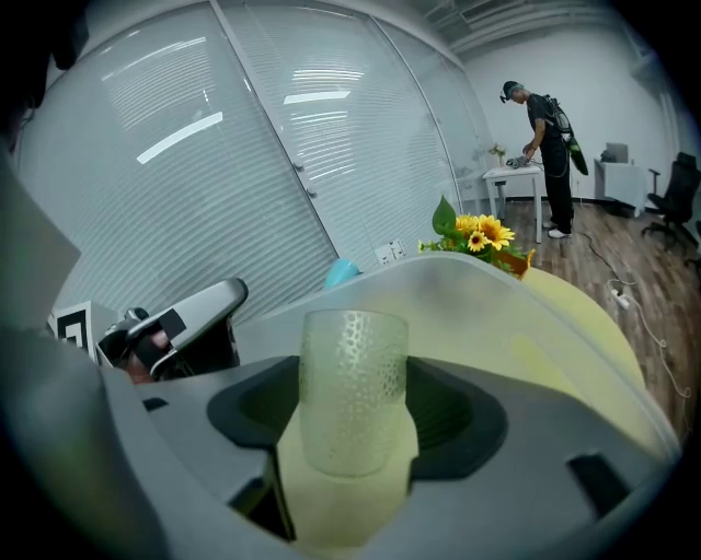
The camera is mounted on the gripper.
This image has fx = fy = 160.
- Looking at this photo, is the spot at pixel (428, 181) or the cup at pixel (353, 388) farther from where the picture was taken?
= spot at pixel (428, 181)
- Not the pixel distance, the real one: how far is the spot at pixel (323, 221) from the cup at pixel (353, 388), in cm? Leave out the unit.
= 51.7
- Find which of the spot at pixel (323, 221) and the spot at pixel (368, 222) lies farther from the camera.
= spot at pixel (368, 222)
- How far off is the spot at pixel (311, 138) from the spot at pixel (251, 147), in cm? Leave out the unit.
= 20.2
